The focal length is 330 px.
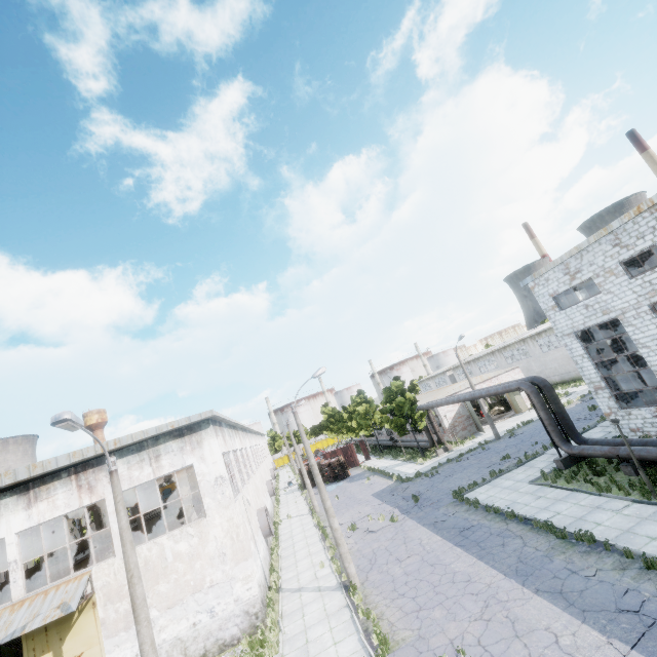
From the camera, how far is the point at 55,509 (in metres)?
15.2

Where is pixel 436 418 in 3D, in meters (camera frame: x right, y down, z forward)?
(19.22, 15.94, 58.31)

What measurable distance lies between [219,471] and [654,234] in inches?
944

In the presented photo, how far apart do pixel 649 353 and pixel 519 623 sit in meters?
15.3

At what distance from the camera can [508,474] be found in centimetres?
2164

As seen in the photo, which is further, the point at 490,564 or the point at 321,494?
the point at 321,494

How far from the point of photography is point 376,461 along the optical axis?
4522 centimetres

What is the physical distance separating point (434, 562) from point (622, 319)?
1603cm

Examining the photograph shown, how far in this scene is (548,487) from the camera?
17.7 m

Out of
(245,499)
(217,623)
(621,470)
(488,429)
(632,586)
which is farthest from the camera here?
(488,429)

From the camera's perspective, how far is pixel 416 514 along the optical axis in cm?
2114

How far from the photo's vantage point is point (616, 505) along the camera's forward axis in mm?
13625

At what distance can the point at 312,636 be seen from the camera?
13062mm

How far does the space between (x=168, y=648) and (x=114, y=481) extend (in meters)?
9.72

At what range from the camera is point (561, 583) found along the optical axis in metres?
10.7

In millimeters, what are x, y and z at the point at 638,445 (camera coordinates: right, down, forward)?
(14862, 5595, 15773)

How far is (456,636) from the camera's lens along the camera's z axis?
10.3 m

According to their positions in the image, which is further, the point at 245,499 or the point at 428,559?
the point at 245,499

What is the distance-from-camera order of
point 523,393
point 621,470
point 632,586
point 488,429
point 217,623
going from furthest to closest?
point 523,393
point 488,429
point 621,470
point 217,623
point 632,586

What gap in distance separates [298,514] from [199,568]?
19.5 m

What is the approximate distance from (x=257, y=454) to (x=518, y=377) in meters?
34.3

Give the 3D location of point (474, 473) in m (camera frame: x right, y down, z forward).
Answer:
(10.89, 10.81, 24.45)

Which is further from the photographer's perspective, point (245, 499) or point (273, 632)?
point (245, 499)
